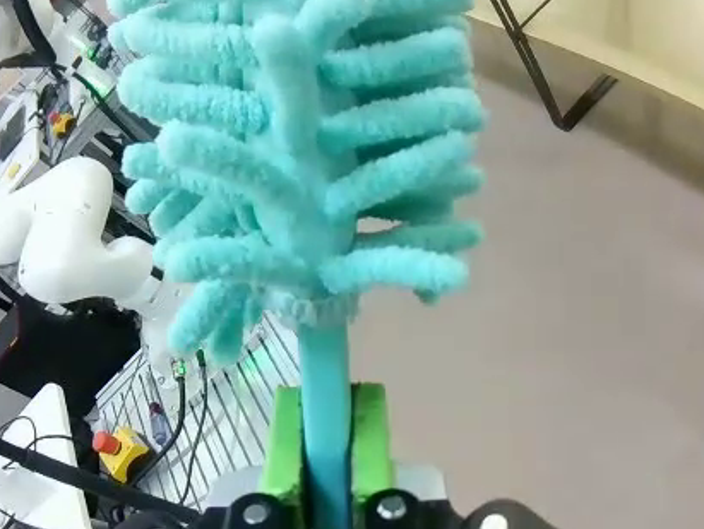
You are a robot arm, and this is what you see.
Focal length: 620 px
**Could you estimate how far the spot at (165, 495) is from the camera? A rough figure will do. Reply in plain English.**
Maybe 97 centimetres.

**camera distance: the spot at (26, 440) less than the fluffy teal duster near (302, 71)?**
no

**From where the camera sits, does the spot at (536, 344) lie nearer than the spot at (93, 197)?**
yes

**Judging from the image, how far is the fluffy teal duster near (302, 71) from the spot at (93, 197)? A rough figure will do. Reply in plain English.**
About 90 centimetres apart.

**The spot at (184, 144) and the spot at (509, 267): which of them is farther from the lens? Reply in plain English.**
The spot at (509, 267), by depth.

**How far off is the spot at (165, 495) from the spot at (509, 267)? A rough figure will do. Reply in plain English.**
It comes to 69 centimetres.

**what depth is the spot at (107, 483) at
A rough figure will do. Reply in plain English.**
The camera is 67 centimetres from the spot at (107, 483).

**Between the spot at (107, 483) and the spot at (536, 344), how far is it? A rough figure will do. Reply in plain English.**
Roughly 52 centimetres.

